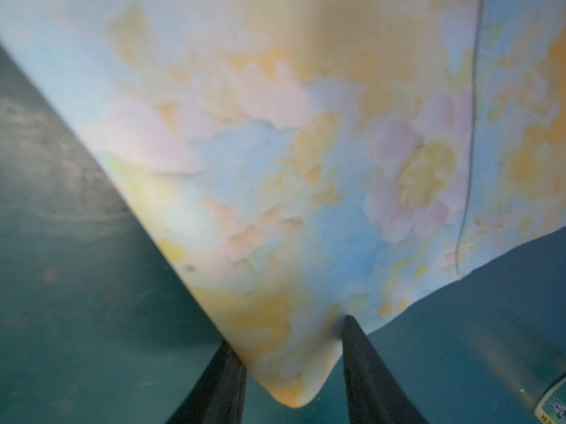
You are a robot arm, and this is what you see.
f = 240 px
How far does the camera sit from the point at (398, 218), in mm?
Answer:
89
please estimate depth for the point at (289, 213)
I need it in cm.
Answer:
7.1
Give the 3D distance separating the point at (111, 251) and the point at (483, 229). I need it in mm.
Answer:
149
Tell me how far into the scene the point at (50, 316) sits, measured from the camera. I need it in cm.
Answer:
7.4
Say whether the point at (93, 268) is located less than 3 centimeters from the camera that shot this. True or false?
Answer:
False
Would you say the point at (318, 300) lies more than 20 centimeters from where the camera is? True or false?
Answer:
False
